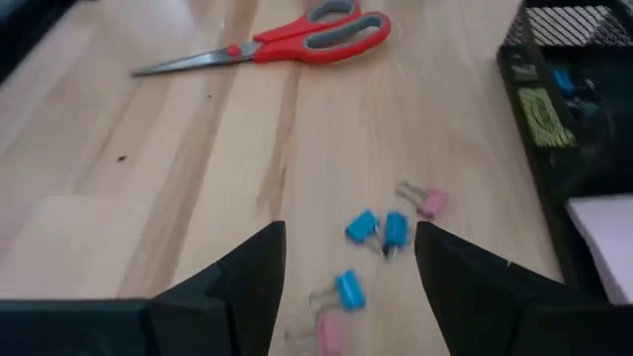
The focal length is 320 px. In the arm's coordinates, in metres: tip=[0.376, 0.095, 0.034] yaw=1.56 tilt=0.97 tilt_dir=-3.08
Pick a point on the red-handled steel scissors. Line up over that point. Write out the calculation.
Red-handled steel scissors: at (307, 41)
Going straight down, the gripper lands at: (350, 274)
Gap right in the image ≈ -0.022 m
Gap up in the image ≈ 0.167 m
Image right, in the arm's axes = (cos(yaw), sin(yaw)) = (cos(1.56), sin(1.56)) = (0.011, 1.000)
Image up, in the arm's axes = (-sin(yaw), cos(yaw)) = (-1.000, 0.011)
Move = gap right × image right + gap up × image up = -0.022 × (0.011, 1.000) + 0.167 × (-1.000, 0.011) = (-0.167, -0.020) m
Target = tip + move = (0.376, 0.095) + (-0.167, -0.020) = (0.209, 0.075) m
Length of the move = √((-0.167)² + (-0.020)²) = 0.168 m
Lined up to begin with (within 0.02 m)? 0.168 ≥ 0.02, so no
